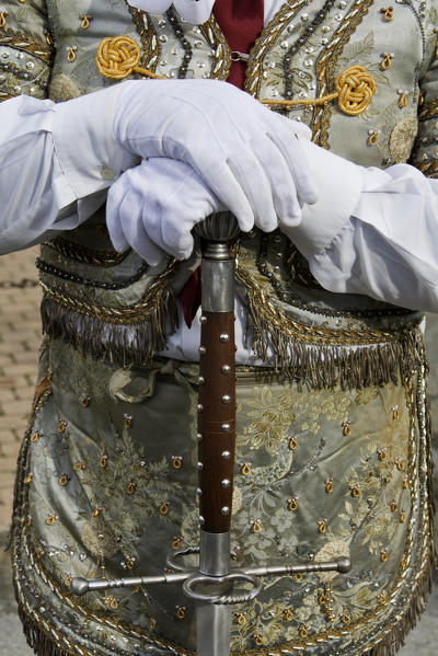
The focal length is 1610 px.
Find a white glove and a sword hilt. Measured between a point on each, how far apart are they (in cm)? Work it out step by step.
White glove: at (221, 144), depth ~ 140.4 cm
Sword hilt: at (217, 377), depth ~ 146.8 cm
Difference across the image ~ 20.5 cm
Depth difference = 146.8 - 140.4 = 6.4 cm
Distance = sqrt(difference across the image**2 + depth difference**2) = sqrt(20.5**2 + 6.4**2) = 21.5 cm
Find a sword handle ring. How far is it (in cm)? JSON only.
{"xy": [221, 582], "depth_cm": 148.9}
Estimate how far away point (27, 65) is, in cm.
159.6
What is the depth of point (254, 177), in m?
1.41
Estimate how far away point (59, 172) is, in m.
1.52
